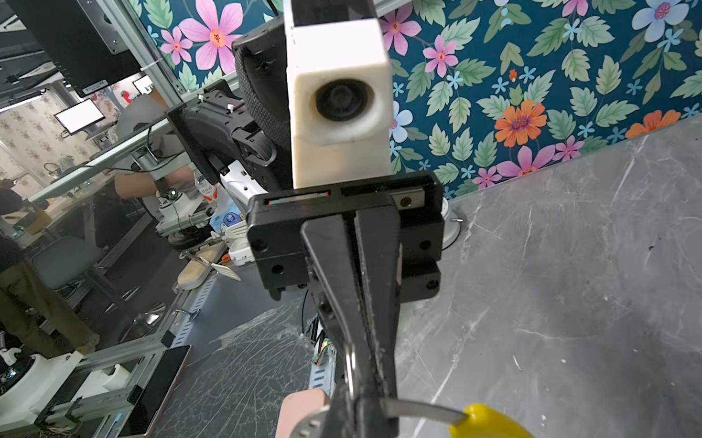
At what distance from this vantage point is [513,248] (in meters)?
0.537

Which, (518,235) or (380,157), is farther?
(518,235)

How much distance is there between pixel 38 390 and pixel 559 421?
977mm

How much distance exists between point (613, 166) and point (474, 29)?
1.128ft

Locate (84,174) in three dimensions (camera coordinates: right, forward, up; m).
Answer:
(-0.610, 0.744, 0.096)

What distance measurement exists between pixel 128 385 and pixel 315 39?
822 mm

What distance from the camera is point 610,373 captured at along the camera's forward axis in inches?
14.06

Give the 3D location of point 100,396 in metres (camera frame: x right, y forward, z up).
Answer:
(-0.507, 0.665, -0.337)

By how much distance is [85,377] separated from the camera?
2.542ft

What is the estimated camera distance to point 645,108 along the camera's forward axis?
0.647 meters

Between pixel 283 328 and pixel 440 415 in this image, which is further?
pixel 283 328

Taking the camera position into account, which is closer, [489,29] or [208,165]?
[208,165]

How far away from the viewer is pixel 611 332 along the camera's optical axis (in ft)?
1.265

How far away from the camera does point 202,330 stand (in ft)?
2.349

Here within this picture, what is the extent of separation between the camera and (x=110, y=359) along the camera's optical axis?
76.1 centimetres

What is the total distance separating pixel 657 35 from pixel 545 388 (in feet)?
2.092

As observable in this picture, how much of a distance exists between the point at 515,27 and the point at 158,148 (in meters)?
0.827

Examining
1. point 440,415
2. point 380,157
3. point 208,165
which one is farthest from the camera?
point 208,165

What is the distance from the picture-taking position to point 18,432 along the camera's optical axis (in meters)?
0.696

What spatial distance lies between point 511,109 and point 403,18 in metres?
0.283

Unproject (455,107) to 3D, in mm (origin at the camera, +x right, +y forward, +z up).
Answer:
(219, 670, 221)

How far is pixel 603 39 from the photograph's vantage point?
58.7 centimetres

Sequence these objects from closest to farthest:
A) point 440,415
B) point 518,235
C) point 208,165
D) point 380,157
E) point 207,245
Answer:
point 440,415
point 380,157
point 208,165
point 518,235
point 207,245
